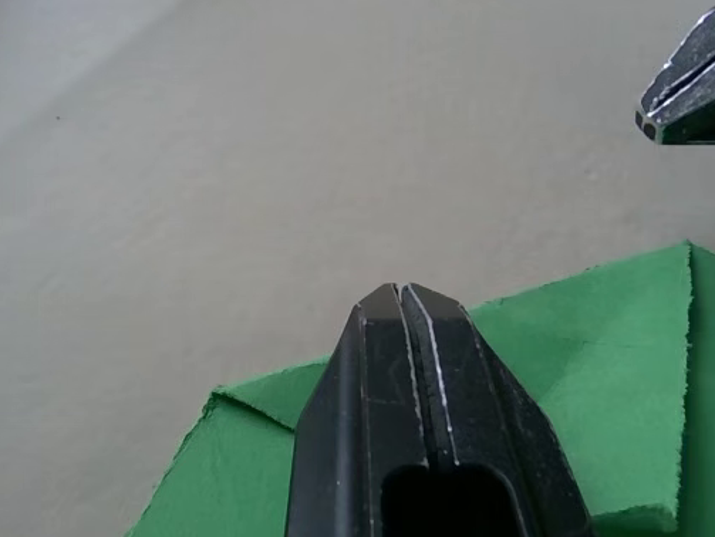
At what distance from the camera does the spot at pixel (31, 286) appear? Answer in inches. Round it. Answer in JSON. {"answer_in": 4}
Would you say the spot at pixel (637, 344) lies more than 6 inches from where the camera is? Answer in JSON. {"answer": false}
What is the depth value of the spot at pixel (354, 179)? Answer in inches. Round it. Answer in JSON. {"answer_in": 5}
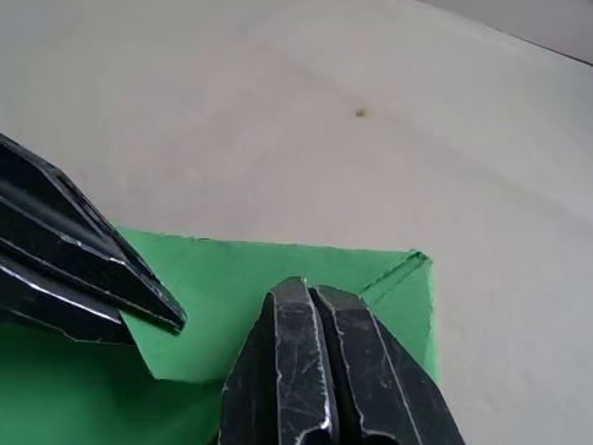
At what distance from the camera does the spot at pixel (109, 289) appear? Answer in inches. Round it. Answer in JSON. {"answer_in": 4}
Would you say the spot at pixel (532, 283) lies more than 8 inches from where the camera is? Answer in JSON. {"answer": false}
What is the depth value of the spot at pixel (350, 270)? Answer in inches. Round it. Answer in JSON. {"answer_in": 4}
